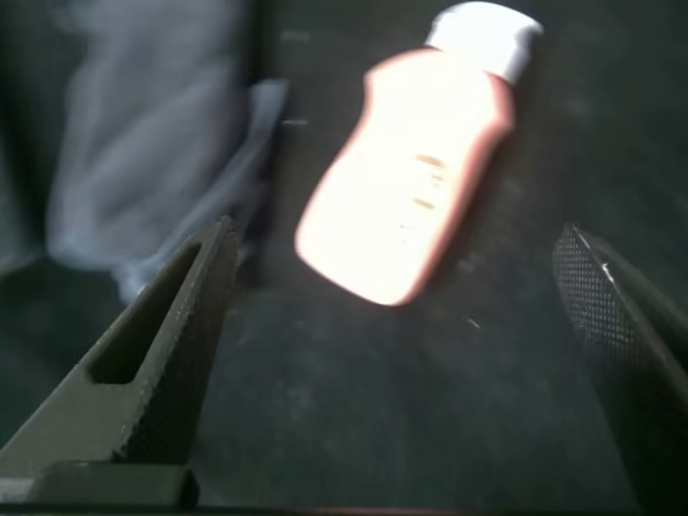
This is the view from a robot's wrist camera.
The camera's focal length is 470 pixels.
quick check: the point at (685, 493) or the point at (651, 174) closer to cam?
A. the point at (685, 493)
B. the point at (651, 174)
A
How far away from the viewer does the point at (220, 238) sit?
A. 3 centimetres
B. 11 centimetres
C. 24 centimetres
D. 5 centimetres
B
need distance the point at (601, 56) to the point at (439, 129)
A. 1 centimetre
B. 4 centimetres
C. 6 centimetres
D. 2 centimetres
C
